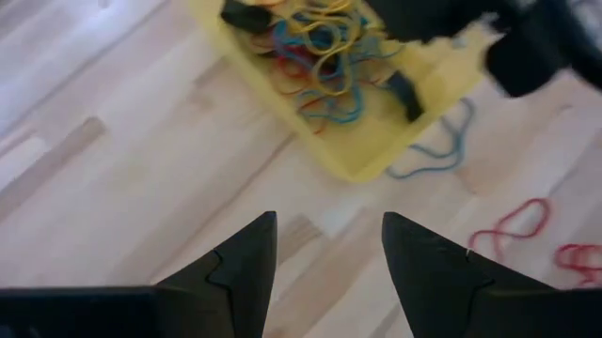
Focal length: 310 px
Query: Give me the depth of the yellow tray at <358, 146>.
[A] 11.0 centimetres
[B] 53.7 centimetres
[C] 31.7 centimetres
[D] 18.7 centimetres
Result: C
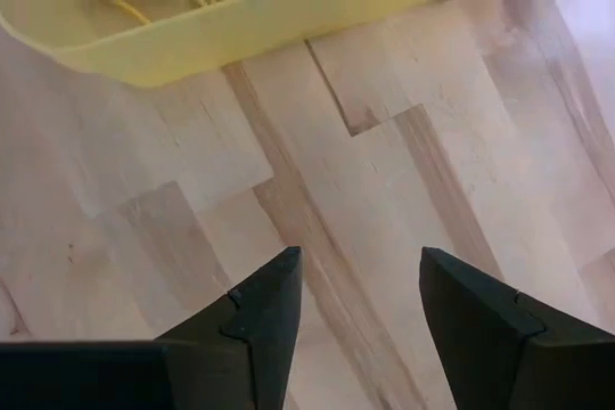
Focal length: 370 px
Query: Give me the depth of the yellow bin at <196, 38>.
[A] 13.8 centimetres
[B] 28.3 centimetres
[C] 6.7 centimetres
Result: A
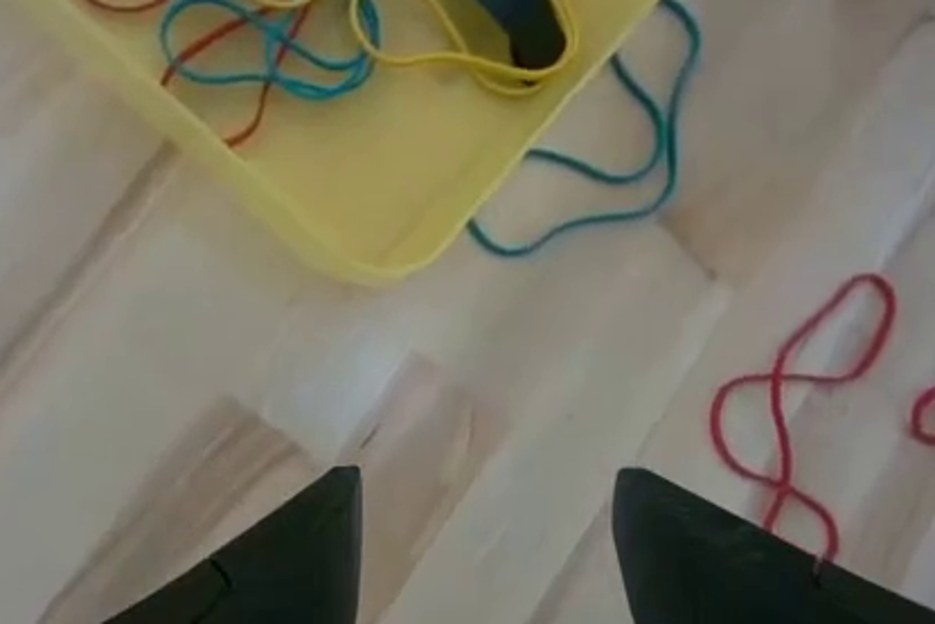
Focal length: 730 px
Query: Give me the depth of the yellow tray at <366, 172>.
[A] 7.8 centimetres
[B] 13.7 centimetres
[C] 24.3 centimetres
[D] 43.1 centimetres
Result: C
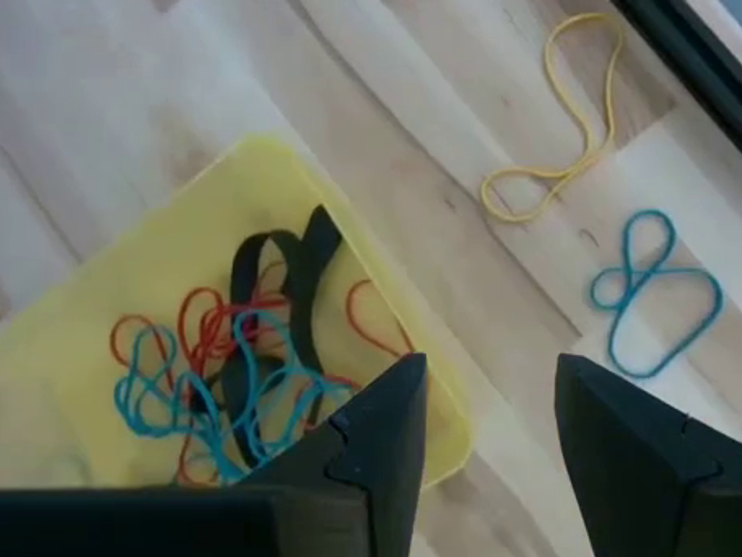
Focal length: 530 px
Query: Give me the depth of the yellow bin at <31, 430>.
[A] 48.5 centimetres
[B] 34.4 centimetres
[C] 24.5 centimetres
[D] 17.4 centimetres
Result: B
